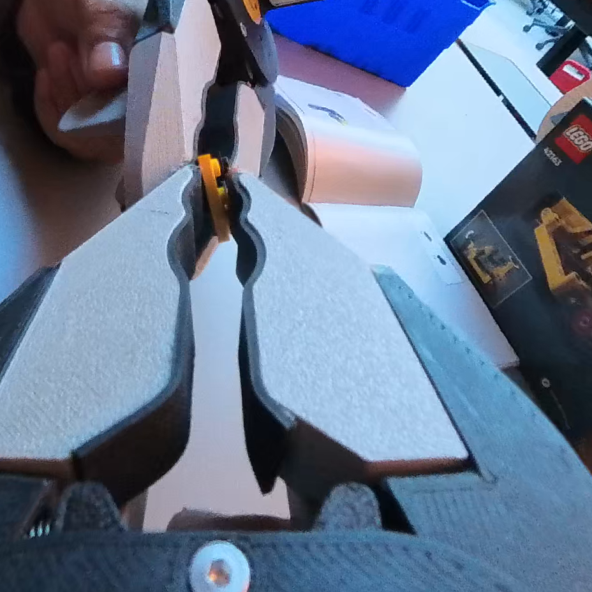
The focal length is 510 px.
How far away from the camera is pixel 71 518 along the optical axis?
5.8 cm

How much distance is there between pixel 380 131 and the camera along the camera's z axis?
361 mm

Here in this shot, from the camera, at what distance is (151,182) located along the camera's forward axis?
0.14m

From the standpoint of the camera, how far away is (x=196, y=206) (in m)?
0.12

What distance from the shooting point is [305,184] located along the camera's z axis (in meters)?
0.31

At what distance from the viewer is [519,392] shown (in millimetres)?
82

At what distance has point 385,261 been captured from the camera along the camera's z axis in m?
0.32

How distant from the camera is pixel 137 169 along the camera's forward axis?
0.14 metres

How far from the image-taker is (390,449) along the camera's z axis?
72 mm
